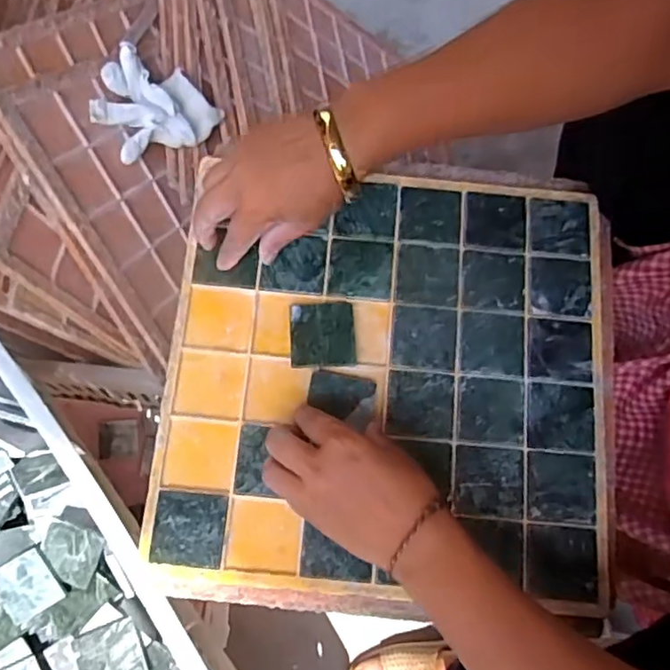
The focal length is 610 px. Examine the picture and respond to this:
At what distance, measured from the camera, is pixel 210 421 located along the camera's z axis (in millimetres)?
443

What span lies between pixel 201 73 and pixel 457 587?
0.577 m

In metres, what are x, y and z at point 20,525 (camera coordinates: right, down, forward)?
(-0.282, 0.172, 0.531)

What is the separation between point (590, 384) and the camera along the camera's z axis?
0.460m

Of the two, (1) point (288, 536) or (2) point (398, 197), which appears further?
(2) point (398, 197)

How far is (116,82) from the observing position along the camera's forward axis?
0.606m

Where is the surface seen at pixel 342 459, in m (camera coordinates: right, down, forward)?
(0.004, 0.075, 0.362)

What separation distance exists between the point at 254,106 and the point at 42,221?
259mm

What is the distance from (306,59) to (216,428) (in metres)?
0.494

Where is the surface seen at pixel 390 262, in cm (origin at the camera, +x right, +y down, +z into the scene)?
(4.3, -5.5, 48.5)

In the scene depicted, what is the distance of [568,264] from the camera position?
19.28 inches

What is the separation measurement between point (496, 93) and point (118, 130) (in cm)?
37.7

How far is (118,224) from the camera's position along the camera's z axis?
58.7 cm

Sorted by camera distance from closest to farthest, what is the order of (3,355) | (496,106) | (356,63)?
(496,106)
(3,355)
(356,63)

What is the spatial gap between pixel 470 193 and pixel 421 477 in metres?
0.253

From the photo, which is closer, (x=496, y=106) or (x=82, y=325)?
(x=496, y=106)

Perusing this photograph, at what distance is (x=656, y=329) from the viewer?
20.42 inches

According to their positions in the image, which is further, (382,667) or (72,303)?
(382,667)

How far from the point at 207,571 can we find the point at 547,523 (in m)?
0.243

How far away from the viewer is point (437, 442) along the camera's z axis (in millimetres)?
445

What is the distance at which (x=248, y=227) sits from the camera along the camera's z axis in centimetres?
41.8

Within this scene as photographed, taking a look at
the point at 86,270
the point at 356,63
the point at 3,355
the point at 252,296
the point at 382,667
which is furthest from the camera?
the point at 356,63

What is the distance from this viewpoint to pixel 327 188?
1.329 ft
